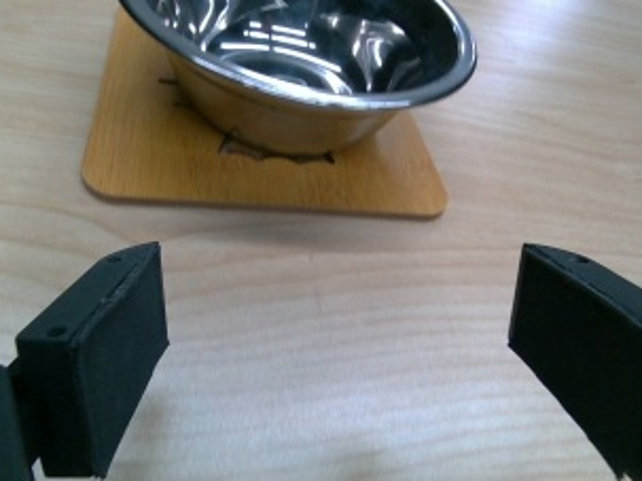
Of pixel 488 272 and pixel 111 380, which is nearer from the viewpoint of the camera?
pixel 111 380

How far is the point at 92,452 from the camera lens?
0.216 ft

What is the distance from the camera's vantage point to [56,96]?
0.178 m

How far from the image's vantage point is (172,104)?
186 mm

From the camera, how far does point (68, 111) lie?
17.4 centimetres

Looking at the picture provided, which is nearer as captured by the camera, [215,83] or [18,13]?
[215,83]

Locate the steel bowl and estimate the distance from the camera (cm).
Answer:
(301, 54), 22.3 cm

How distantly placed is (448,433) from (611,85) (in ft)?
0.956

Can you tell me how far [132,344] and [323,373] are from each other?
0.223 feet

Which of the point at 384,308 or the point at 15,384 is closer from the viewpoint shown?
the point at 15,384

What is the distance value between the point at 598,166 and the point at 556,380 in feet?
0.654

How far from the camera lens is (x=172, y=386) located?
121 millimetres

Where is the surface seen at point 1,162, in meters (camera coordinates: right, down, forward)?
(-0.109, -0.027, 0.151)

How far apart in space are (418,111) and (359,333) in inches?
5.36

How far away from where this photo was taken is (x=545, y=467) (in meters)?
0.135

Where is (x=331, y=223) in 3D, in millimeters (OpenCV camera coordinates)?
(4, -6, 172)

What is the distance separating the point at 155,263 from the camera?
0.091 meters

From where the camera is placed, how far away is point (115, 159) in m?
0.160
